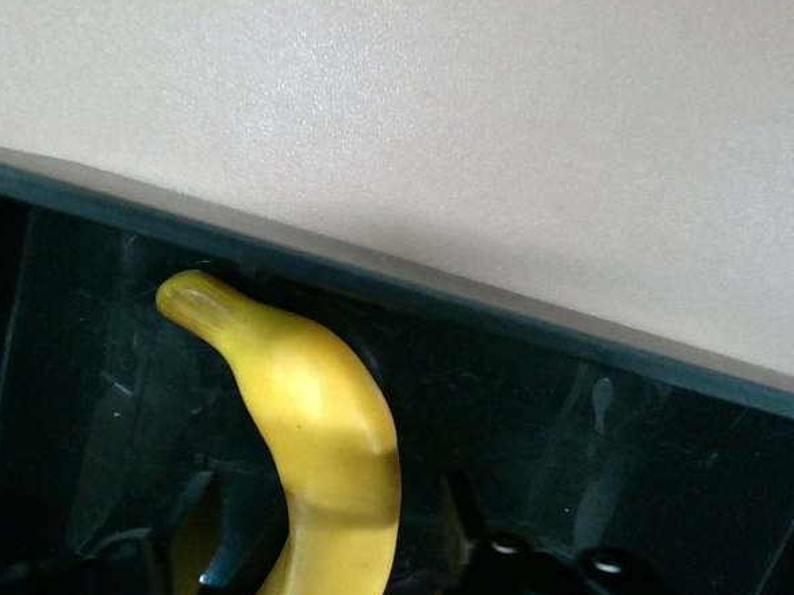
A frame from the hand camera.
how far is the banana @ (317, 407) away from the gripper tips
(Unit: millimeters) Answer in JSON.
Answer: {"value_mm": 35}
